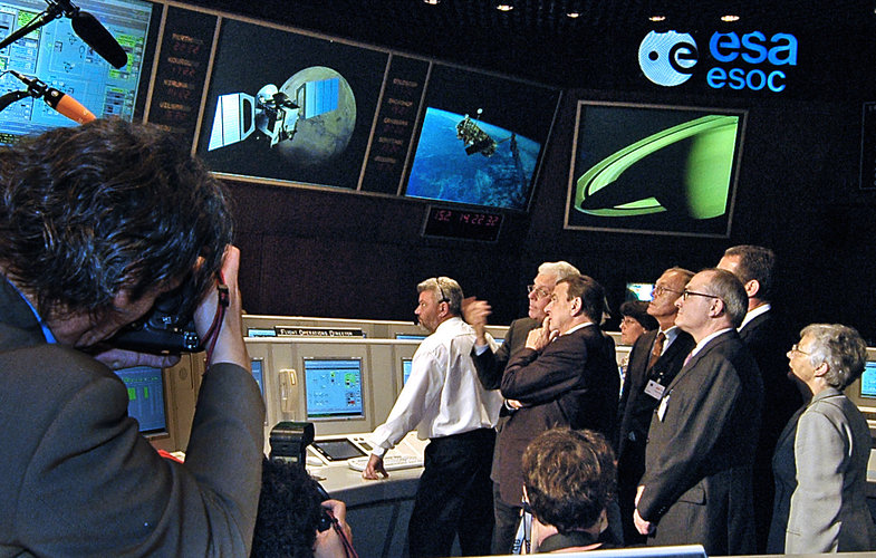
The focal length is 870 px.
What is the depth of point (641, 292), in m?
6.410
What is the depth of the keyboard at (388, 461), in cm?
357.5
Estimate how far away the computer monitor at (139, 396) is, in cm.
273.0
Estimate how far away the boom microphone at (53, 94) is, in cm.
269.3
